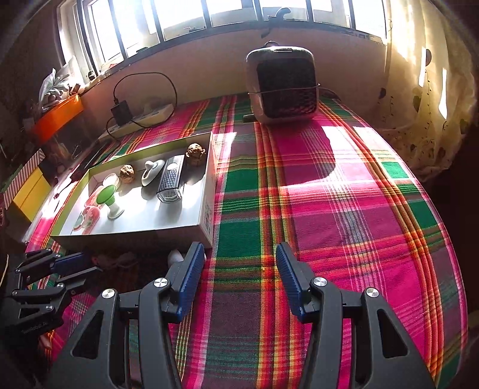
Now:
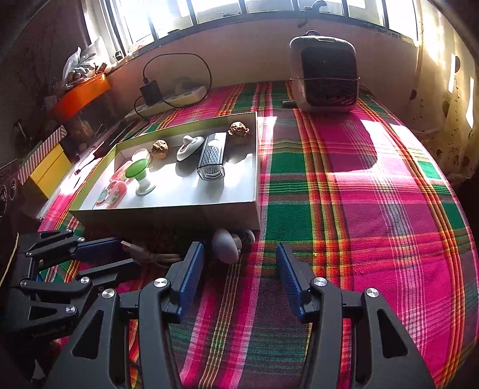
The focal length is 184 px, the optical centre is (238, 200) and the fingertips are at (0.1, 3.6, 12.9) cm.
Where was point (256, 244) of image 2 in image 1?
[208, 262]
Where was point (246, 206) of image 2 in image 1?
[192, 230]
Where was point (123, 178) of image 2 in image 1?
[95, 204]
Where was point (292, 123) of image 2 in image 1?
[250, 137]
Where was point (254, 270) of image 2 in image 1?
[207, 285]
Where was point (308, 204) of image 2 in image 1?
[258, 220]
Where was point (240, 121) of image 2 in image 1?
[196, 143]
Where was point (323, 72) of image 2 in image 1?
[279, 83]
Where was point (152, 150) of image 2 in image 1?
[120, 174]
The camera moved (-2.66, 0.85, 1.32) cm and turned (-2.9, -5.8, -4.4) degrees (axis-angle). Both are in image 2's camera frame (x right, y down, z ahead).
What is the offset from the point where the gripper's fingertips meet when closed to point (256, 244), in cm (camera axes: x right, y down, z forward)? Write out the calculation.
In image 1: (208, 262)
Lens distortion: small
Without the rotation = (208, 262) rotated by (2.9, 5.8, 4.4) degrees = (223, 249)
Parallax in x = 223 − 256 = -33 px
Pixels from centre = 223 − 238 = -15 px
Depth = (focal length × move right − pixels from centre × move ahead) ÷ parallax = (184 × (-2.66) − (-15) × 1.32) ÷ (-33) = (-489.44 − (-19.8)) ÷ (-33) = -469.64 ÷ (-33) = 14.2 cm
Right of the camera ≈ 1.5 cm
Down from the camera ≈ 3.5 cm
From the fingertips = (right, down, depth) − fingertips = (1.5, 3.5, 14.2) − (0.1, 3.6, 12.9) = (1.4, -0.1, 1.3) cm
Between the fingers? maybe
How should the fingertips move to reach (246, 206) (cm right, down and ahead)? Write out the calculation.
In image 1: (192, 230)
Lens distortion: small
Without the rotation = (192, 230) rotated by (2.9, 5.8, 4.4) degrees = (210, 217)
Parallax in x = 210 − 246 = -36 px
Pixels from centre = 210 − 238 = -28 px
Depth = (focal length × move right − pixels from centre × move ahead) ÷ parallax = (184 × (-2.66) − (-28) × 1.32) ÷ (-36) = (-489.44 − (-36.96)) ÷ (-36) = -452.48 ÷ (-36) = 12.6 cm
Right of the camera = (x − centre x) × depth ÷ focal length = (246 − 238) × 12.6 ÷ 184 = 0.5 cm
Down from the camera = (y − centre y) × depth ÷ focal length = (206 − 200) × 12.6 ÷ 184 = 0.4 cm
From the fingertips = (right, down, depth) − fingertips = (0.5, 0.4, 12.6) − (0.1, 3.6, 12.9) = (0.4, -3.2, -0.3) cm
Between the fingers? no
